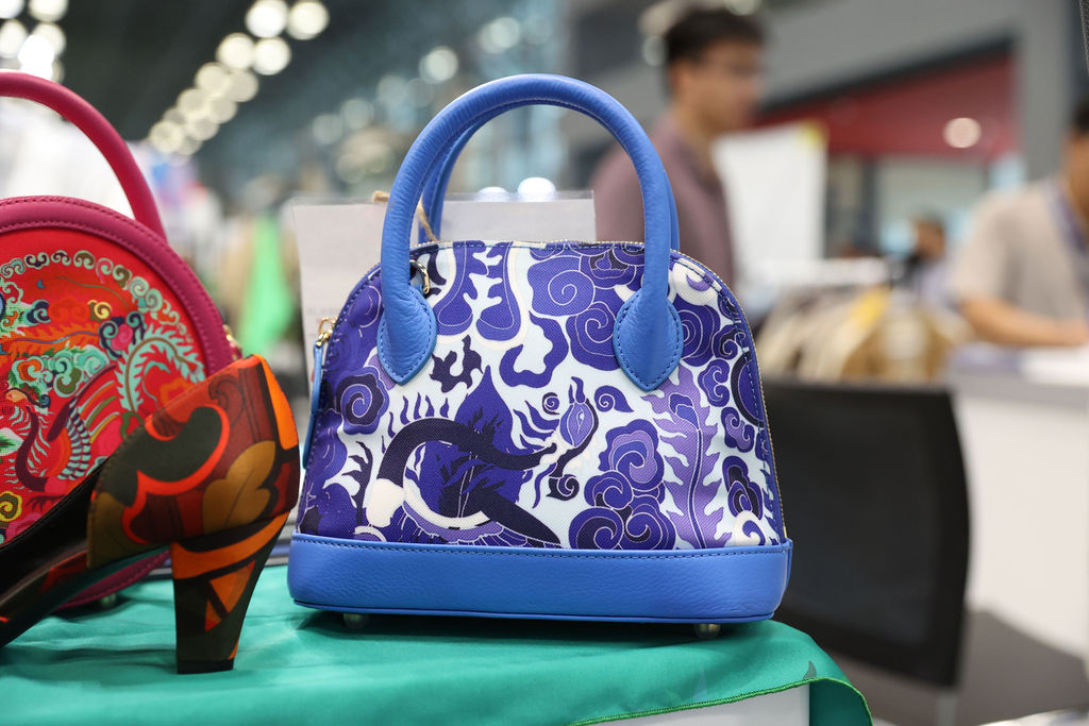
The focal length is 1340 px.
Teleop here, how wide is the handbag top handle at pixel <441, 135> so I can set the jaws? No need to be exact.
14 centimetres.
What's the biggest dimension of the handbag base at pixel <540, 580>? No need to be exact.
23 centimetres.
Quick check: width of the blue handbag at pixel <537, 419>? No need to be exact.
24 centimetres.
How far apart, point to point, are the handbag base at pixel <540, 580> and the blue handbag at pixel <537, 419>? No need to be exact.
8 centimetres.
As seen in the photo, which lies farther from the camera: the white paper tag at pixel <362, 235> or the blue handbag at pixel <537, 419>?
The white paper tag.
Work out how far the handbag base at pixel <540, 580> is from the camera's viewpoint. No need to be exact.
63 centimetres.
